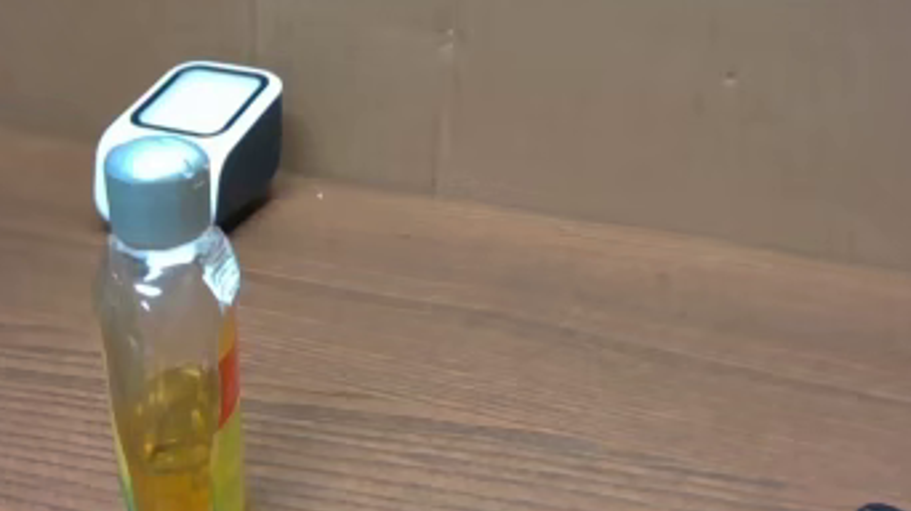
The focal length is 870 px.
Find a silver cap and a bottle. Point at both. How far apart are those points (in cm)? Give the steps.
Silver cap: pixel (155, 166), depth ≈ 25.3 cm
Bottle: pixel (169, 283), depth ≈ 26.0 cm
Offset in the image plane ≈ 3.5 cm
Depth offset = 26.0 - 25.3 = 0.7 cm
Straight-line distance = √(offset in the image plane² + depth offset²) = √(3.5² + 0.7²) = 3.6 cm
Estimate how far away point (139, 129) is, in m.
0.56
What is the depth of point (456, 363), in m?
0.46
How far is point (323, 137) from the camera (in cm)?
66.7
